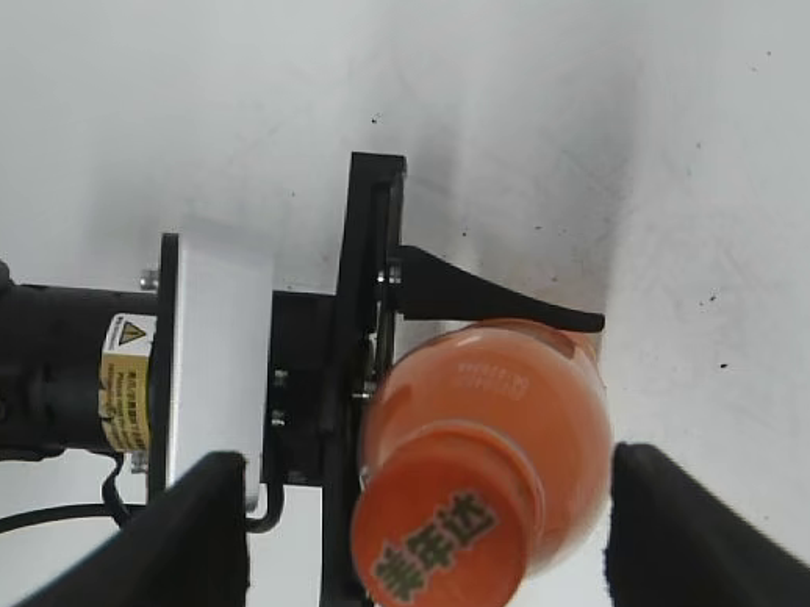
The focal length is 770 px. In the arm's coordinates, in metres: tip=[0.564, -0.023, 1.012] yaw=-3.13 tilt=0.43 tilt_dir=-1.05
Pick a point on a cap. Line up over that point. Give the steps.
Cap: at (444, 515)
Spot straight below the gripper: (431, 505)
Offset right in the image ≈ 0.002 m
Offset up in the image ≈ -0.002 m
Image right, in the arm's axes = (cos(yaw), sin(yaw)) = (cos(-3.13), sin(-3.13)) = (-1.000, -0.012)
Image up, in the arm's axes = (-sin(yaw), cos(yaw)) = (0.012, -1.000)
Move = offset right * image right + offset up * image up = 0.002 * (-1.000, -0.012) + (-0.002) * (0.012, -1.000) = (-0.002, 0.002) m
Goal = tip + move = (0.564, -0.023) + (-0.002, 0.002) = (0.562, -0.021) m
Length of the move = sqrt((-0.002)^2 + 0.002^2) = 0.003 m
Lined up to begin with (within 0.02 m)? 0.003 < 0.02, so yes
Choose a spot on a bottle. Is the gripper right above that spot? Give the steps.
Bottle: at (487, 437)
Spot straight below the gripper: (431, 505)
Offset right in the image ≈ 0.007 m
Offset up in the image ≈ 0.008 m
Image right, in the arm's axes = (cos(yaw), sin(yaw)) = (cos(-3.13), sin(-3.13)) = (-1.000, -0.012)
Image up, in the arm's axes = (-sin(yaw), cos(yaw)) = (0.012, -1.000)
Move = offset right * image right + offset up * image up = 0.007 * (-1.000, -0.012) + 0.008 * (0.012, -1.000) = (-0.007, -0.008) m
Goal = tip + move = (0.564, -0.023) + (-0.007, -0.008) = (0.557, -0.031) m
Length of the move = sqrt((-0.007)^2 + (-0.008)^2) = 0.011 m
Lined up (within 0.02 m)? 0.011 < 0.02, so yes
